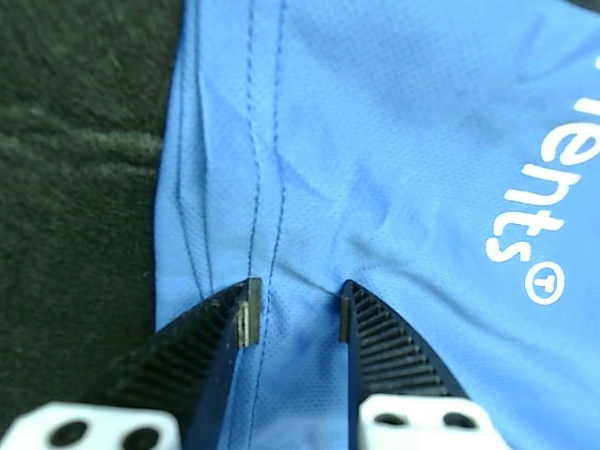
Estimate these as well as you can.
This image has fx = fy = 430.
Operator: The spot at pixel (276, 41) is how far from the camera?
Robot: About 0.105 m.
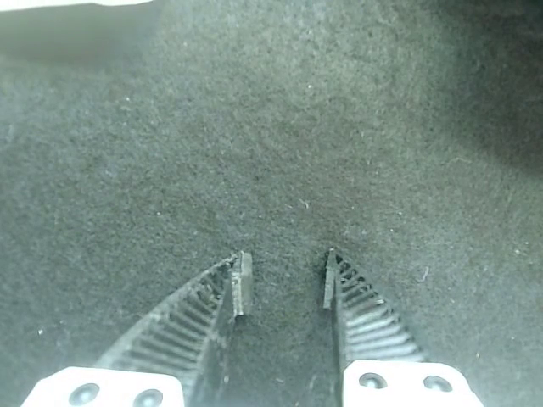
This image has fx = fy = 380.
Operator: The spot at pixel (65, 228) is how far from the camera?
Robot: About 0.131 m.
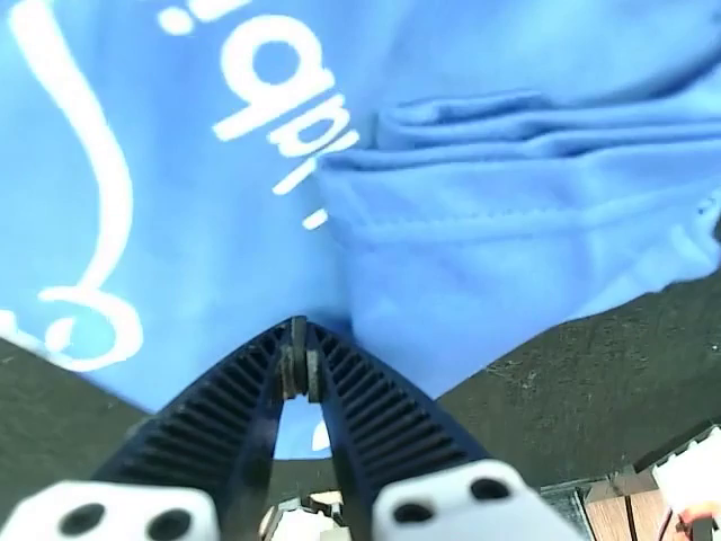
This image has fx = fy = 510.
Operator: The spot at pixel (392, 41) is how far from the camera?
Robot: About 0.104 m.
